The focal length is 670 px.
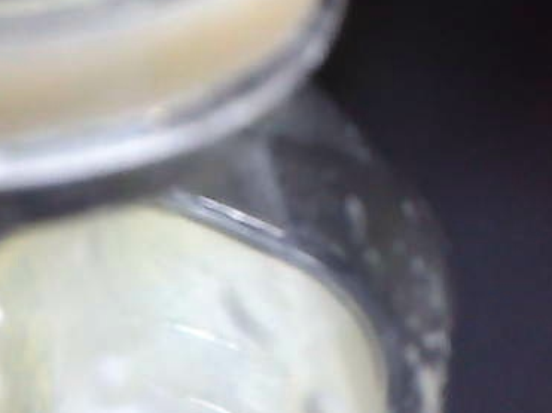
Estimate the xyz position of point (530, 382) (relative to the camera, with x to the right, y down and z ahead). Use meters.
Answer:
(0.082, 0.057, 0.230)

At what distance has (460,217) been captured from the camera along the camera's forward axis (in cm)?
19.2

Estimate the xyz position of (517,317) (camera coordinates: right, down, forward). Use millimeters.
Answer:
(72, 33, 211)

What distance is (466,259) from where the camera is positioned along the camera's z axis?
20.0 cm

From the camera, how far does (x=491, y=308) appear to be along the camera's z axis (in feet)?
0.689

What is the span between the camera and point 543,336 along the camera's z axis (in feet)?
0.705

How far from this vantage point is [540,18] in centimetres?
15.2

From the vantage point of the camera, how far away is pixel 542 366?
0.734 ft

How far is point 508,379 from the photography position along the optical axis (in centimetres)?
23.1

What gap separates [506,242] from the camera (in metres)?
0.193

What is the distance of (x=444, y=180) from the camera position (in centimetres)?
18.5

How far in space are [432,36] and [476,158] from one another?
35 mm

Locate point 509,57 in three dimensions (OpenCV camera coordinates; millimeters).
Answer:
(54, -35, 159)
